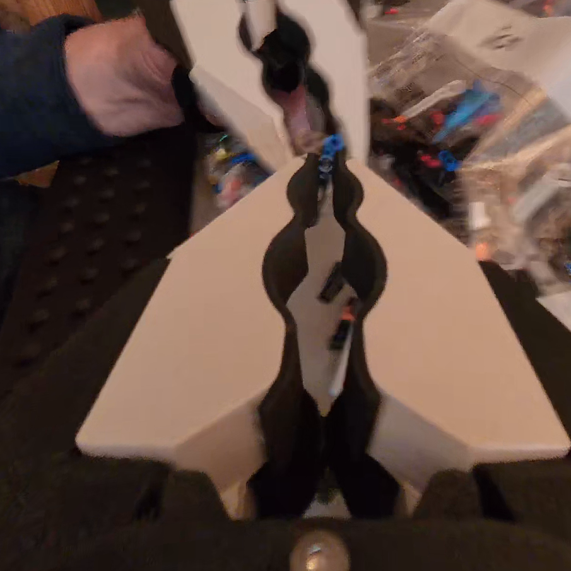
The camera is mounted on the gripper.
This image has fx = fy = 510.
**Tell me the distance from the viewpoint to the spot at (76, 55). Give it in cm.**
31.8 centimetres

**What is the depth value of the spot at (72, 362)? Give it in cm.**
8.0 centimetres

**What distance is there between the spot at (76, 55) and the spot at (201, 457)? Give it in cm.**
32.6 centimetres

